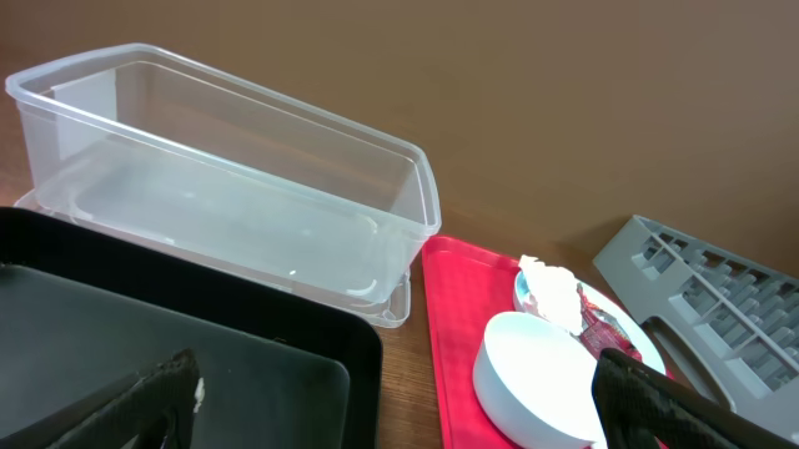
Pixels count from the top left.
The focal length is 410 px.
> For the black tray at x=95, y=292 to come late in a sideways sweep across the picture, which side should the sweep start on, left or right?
Right
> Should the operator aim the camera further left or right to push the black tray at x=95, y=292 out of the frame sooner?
Right
